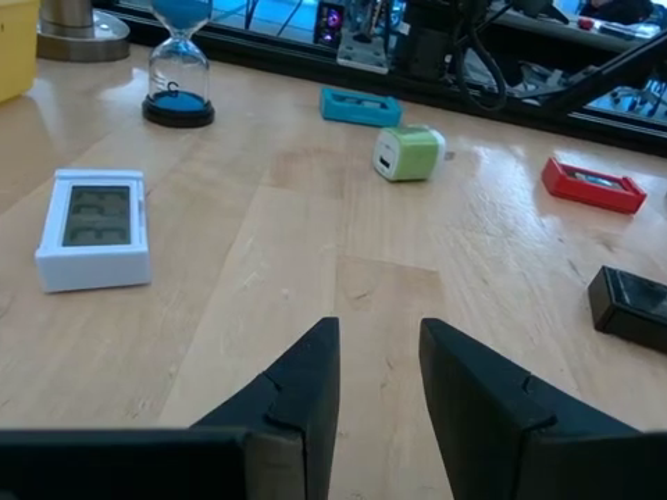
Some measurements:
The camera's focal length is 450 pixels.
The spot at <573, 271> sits nine inches from the camera.
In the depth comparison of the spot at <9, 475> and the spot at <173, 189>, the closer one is the spot at <9, 475>.
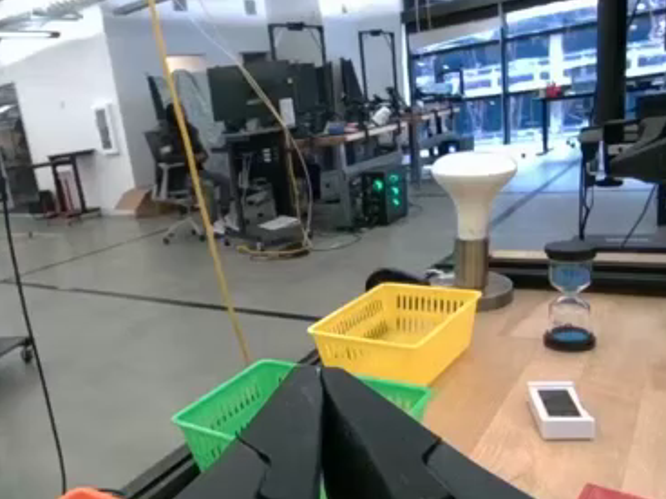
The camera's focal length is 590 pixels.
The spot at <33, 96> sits two hundred fifteen inches from the camera.
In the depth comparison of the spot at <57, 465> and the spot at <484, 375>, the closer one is the spot at <484, 375>.
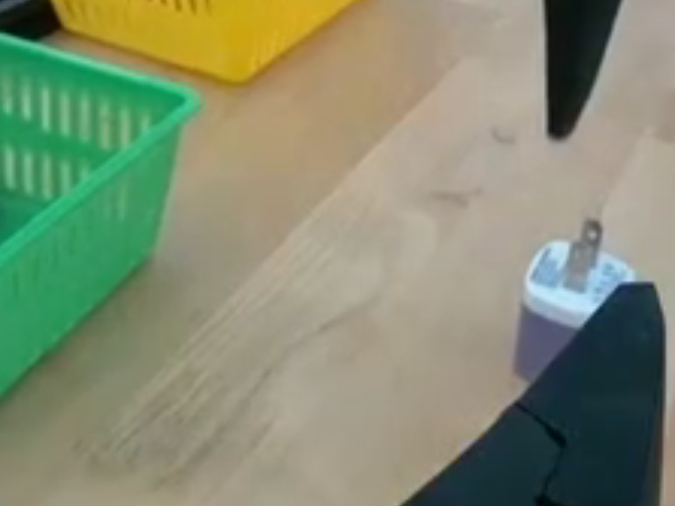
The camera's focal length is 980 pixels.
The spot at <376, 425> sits eleven inches from the camera.
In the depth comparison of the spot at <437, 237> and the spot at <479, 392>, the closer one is the spot at <479, 392>.
